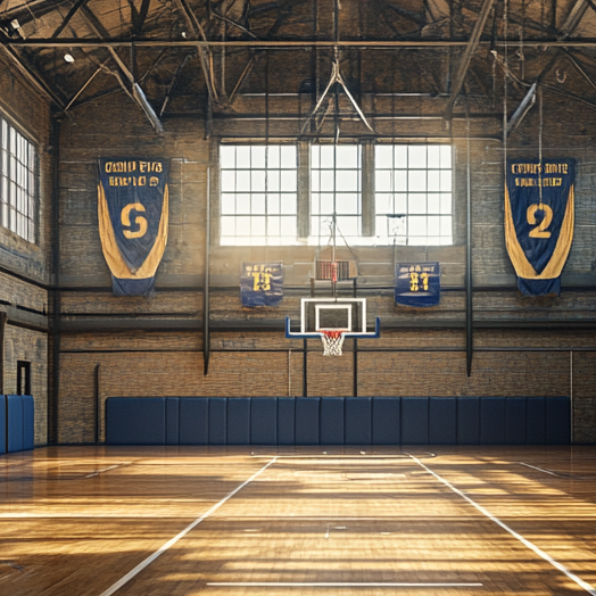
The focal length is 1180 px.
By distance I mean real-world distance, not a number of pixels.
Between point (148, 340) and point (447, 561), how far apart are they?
2453 centimetres

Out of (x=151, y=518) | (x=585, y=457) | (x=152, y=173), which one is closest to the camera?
(x=151, y=518)

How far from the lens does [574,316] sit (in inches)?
1348

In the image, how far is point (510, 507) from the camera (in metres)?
15.6

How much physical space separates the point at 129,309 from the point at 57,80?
6.95 m

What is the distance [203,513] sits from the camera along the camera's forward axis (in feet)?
49.1

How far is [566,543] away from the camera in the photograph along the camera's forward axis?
39.3ft

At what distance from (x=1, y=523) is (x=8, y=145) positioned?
18.7 m

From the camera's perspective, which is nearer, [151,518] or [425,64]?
[151,518]

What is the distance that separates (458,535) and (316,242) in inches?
874

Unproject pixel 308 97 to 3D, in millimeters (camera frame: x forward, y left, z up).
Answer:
(34475, -316, 5924)

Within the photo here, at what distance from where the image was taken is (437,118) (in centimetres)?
3453

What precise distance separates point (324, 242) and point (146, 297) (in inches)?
214

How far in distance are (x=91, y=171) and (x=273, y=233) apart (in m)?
5.70

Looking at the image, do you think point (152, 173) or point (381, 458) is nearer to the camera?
point (381, 458)

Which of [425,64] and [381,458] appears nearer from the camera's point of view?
[381,458]

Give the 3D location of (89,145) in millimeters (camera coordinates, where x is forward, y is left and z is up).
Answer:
(34919, 6188, 4542)

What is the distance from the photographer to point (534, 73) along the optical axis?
1337 inches

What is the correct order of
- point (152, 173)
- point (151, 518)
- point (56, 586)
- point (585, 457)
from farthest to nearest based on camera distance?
point (152, 173), point (585, 457), point (151, 518), point (56, 586)

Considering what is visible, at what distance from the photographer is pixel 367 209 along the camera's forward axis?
114 ft

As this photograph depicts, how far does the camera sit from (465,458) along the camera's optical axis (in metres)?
27.3

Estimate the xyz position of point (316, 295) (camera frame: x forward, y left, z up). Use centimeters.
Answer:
(3452, -55, 9)

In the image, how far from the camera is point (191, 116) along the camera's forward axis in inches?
1366
